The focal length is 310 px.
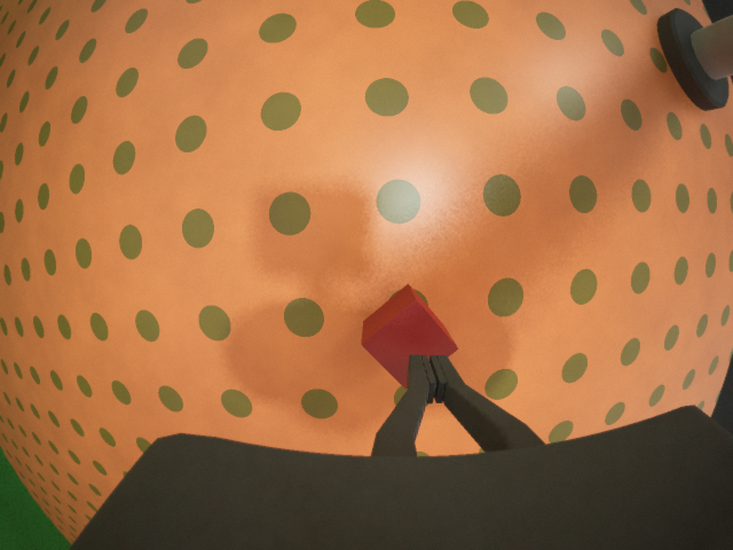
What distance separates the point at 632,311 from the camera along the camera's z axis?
0.155 meters

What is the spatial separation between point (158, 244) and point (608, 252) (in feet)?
0.871

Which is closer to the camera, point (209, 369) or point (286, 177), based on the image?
point (286, 177)

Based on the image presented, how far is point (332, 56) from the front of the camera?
0.133m

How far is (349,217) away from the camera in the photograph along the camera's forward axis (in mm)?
149

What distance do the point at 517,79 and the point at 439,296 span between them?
126 millimetres

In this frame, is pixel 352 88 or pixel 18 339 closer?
pixel 352 88

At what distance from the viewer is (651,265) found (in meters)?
0.149

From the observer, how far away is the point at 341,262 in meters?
0.153

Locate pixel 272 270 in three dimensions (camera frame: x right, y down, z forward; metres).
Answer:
(-0.048, -0.002, 0.155)

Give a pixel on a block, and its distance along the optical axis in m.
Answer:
[404, 334], 0.128 m

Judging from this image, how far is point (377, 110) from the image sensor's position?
13.8 centimetres

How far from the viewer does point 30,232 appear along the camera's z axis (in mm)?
153

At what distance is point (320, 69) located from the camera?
0.440 ft

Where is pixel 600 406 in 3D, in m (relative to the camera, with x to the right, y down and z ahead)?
(0.170, 0.095, 0.169)

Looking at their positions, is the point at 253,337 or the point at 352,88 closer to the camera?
the point at 352,88

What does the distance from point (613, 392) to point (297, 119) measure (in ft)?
0.885

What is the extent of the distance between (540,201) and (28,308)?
0.413 m
